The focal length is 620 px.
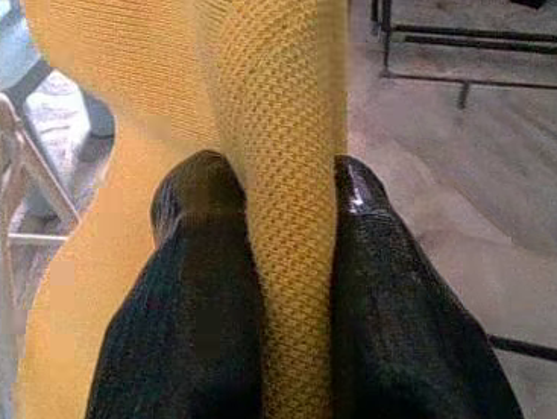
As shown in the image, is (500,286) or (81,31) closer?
(81,31)

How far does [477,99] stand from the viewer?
122.0 cm

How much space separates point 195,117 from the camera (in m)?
0.108

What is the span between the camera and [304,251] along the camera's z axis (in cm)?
6.7

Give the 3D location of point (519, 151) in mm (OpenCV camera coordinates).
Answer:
(424, -105, 1117)

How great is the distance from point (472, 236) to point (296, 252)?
976mm

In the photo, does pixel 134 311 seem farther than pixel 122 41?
No

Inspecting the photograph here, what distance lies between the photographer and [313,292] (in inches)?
2.61

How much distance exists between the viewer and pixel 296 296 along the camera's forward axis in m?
0.066

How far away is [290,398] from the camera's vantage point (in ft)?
0.213

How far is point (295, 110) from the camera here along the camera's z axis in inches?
2.69

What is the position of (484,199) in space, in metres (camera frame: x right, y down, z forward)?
(0.338, -0.018, 1.044)

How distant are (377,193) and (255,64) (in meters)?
0.021

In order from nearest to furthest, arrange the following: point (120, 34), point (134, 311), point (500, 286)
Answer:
point (134, 311), point (120, 34), point (500, 286)

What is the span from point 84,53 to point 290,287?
75 millimetres

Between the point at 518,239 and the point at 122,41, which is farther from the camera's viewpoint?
the point at 518,239

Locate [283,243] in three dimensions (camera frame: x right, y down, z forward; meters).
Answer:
(0.000, 0.004, 0.067)

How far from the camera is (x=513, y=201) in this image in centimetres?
103.9

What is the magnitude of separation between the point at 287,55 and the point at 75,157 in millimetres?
1182

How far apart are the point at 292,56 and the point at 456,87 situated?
1254mm

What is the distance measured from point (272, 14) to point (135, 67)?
0.052m

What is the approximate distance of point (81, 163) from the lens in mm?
1162

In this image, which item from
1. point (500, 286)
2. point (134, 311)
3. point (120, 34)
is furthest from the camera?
point (500, 286)
